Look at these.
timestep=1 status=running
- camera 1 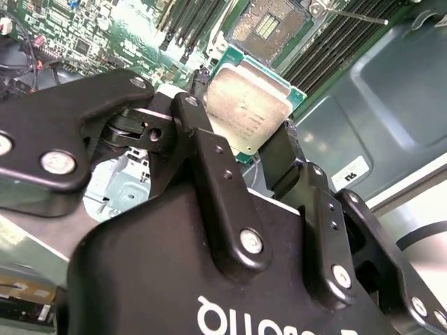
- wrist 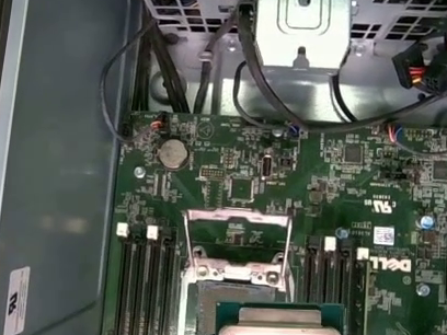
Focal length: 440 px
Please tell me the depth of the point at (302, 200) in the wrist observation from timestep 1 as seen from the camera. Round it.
0.29m
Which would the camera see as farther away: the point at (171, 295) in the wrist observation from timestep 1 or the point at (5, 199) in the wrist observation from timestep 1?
The point at (171, 295) in the wrist observation from timestep 1
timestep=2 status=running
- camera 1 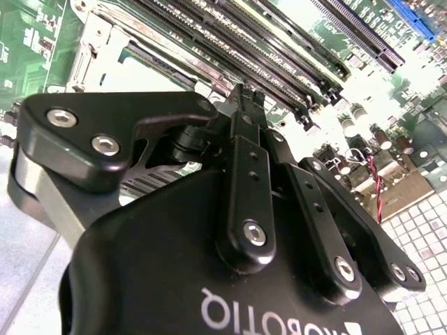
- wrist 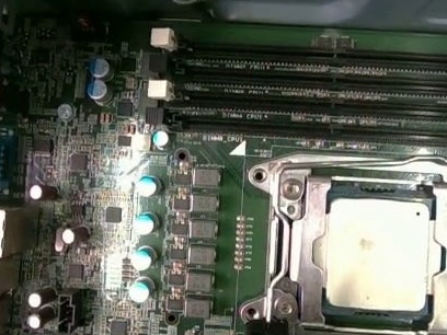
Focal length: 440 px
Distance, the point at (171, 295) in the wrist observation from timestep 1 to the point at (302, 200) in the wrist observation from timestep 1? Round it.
0.11m
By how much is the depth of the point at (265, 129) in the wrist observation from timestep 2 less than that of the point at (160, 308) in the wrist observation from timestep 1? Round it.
0.11m
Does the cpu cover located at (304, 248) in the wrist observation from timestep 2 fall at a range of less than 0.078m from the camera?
No
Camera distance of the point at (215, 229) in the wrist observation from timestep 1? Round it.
0.30m
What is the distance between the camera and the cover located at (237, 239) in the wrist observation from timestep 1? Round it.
0.29m
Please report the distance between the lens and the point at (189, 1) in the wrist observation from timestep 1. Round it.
0.27m
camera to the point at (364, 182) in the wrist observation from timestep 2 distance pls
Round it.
0.17m
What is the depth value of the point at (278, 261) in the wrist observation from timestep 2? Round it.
0.17m
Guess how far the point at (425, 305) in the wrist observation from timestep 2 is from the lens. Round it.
0.17m
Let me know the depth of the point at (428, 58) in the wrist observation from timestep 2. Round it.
0.18m
